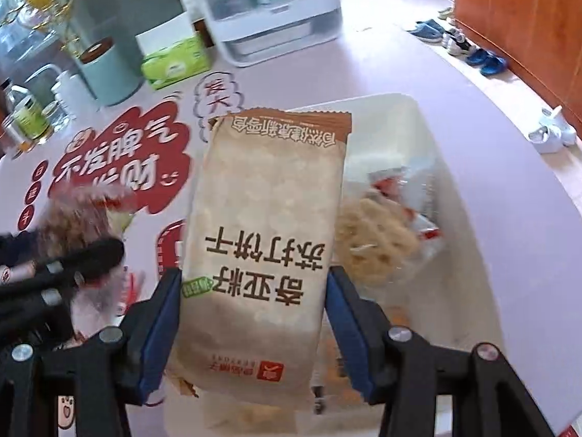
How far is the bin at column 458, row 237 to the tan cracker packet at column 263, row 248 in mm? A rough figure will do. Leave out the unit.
195
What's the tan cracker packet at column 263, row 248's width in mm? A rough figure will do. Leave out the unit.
55
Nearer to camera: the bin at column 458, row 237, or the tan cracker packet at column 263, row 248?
tan cracker packet
